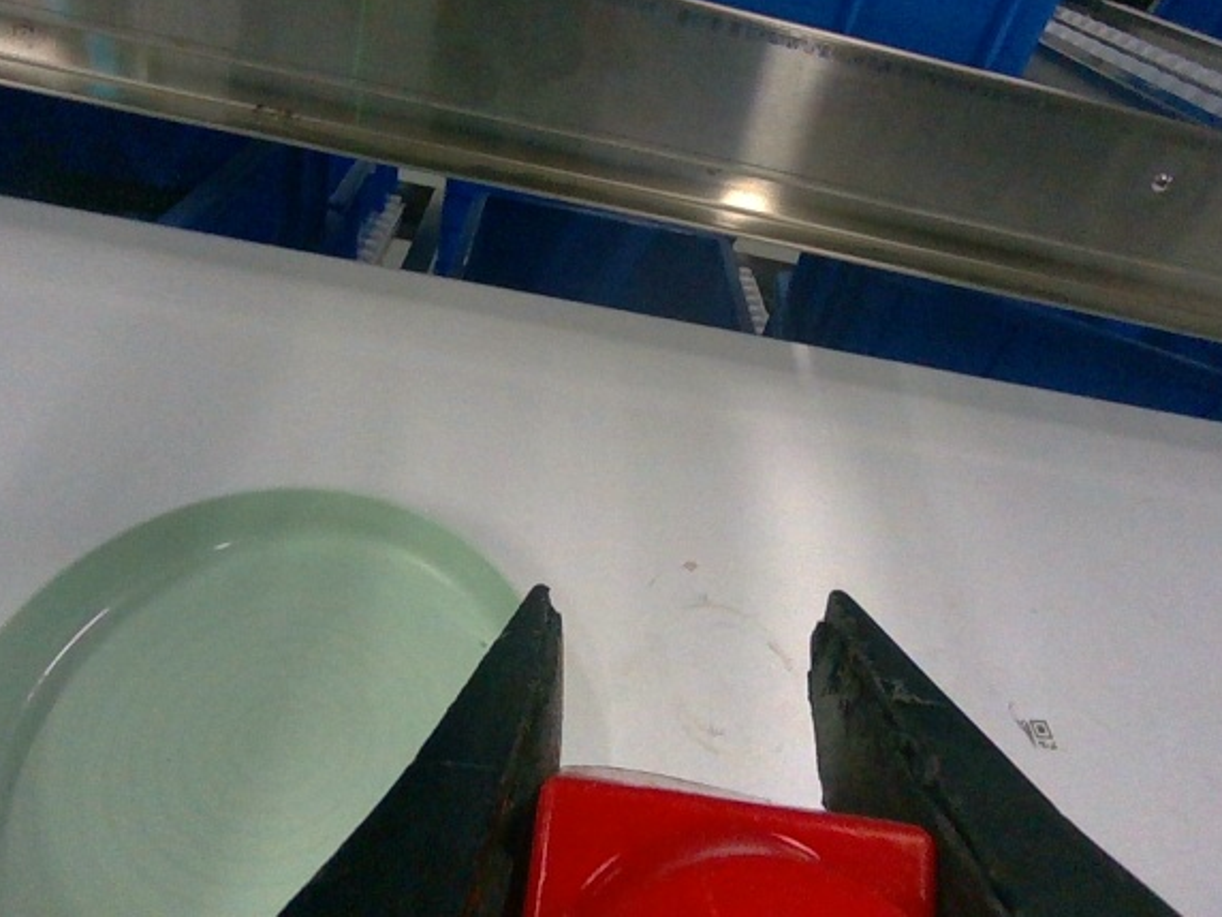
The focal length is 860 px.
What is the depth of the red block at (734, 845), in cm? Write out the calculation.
True size: about 3.3 cm
Edge pixels: (533, 845), (934, 845)
Size in pixels = 934 - 533 = 401 px
Distance from the camera = focal length * true size / size in pixels = 860 * 3.3 / 401 = 7.1 cm
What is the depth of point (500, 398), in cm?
41.7
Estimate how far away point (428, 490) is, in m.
0.367
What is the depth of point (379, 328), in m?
0.435
